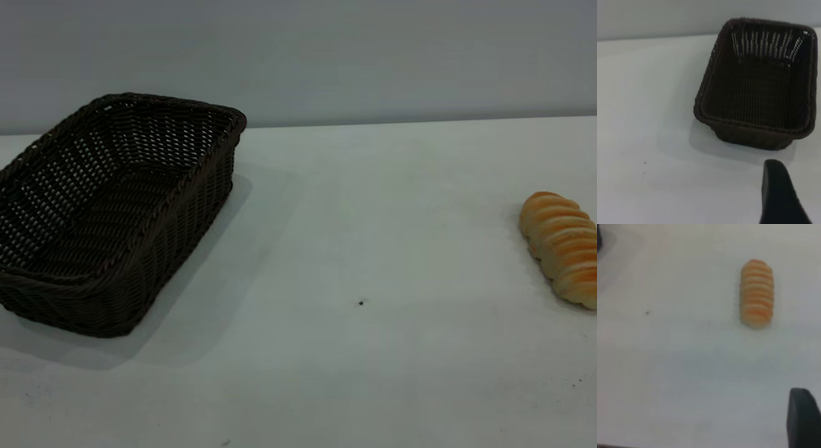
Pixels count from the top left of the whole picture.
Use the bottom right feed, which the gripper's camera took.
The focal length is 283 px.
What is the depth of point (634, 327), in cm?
53.6
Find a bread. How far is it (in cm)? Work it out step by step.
Location: (755, 293)
Edges: (740, 293), (773, 293)
Apparent span = 773 - 740 = 33 px
Actual span ≈ 6.3 cm
Distance = focal length × actual span / apparent span = 283 × 6.3 / 33 = 54.0 cm
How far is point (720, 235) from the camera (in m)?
0.651
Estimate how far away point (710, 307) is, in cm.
55.4
